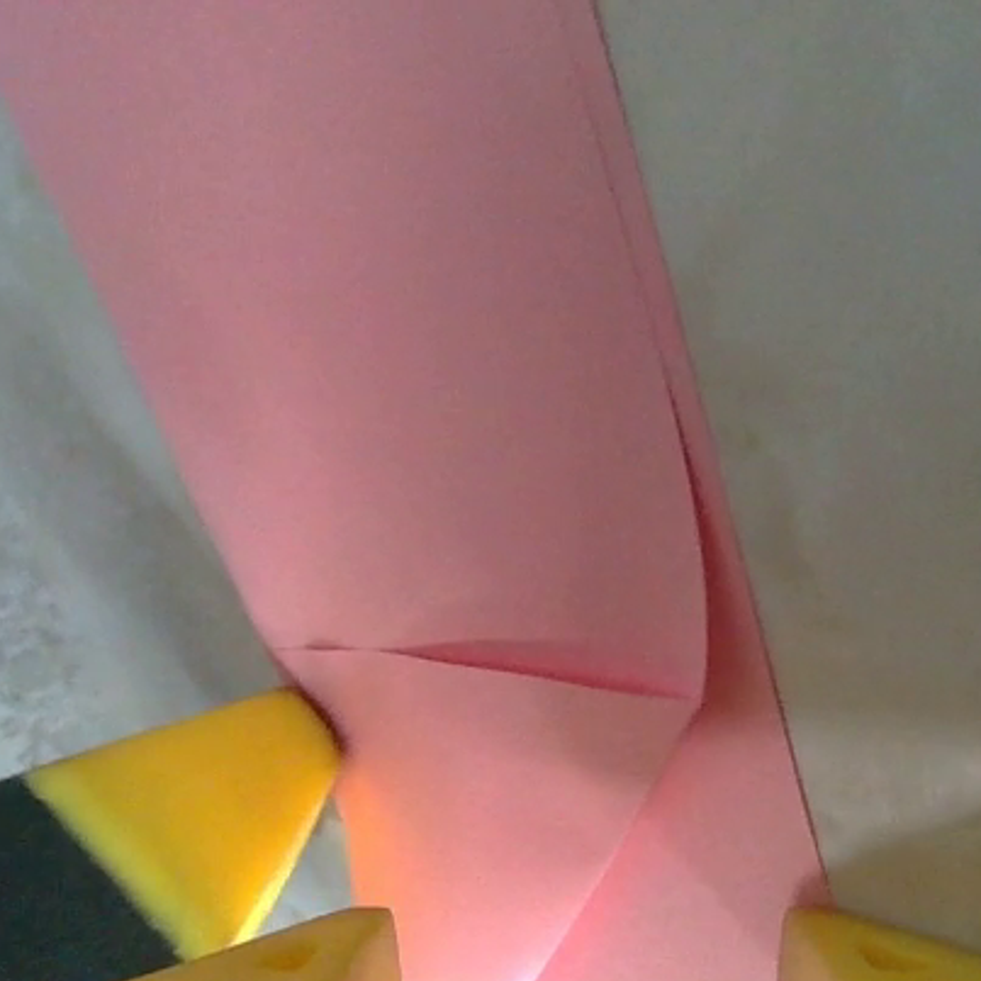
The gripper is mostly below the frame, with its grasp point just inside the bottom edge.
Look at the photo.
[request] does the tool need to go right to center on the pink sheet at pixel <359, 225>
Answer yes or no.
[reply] No.
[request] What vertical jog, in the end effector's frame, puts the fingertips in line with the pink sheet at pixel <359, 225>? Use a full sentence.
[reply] The up/down offset of the pink sheet at pixel <359, 225> from the tool axis, in the gripper frame, is 6.4 cm up.
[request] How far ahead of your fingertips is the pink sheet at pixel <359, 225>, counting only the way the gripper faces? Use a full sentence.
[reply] To be level with the pink sheet at pixel <359, 225>, the gripper must still advance 3.2 cm.
